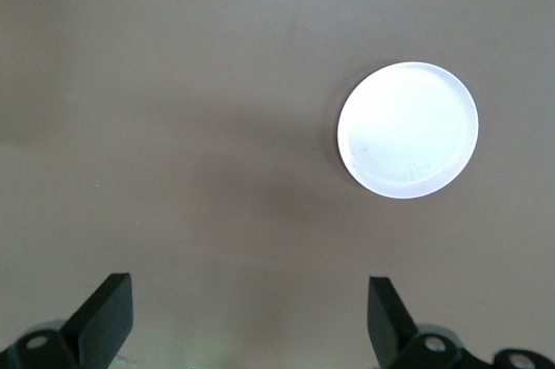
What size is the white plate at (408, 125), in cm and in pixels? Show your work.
True size ~ 18.6 cm
Edges: (337, 130), (477, 130)
Size in the image = 477 - 337 = 140 px
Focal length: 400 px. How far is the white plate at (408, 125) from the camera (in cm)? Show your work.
Distance from the camera = focal length * true size / size in the image = 400 * 18.6 / 140 = 53.1 cm
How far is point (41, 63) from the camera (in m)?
0.537
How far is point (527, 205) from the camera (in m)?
0.571
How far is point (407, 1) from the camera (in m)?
0.510
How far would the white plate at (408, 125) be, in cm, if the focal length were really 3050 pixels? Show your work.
Distance from the camera = focal length * true size / size in the image = 3050 * 18.6 / 140 = 405.2 cm
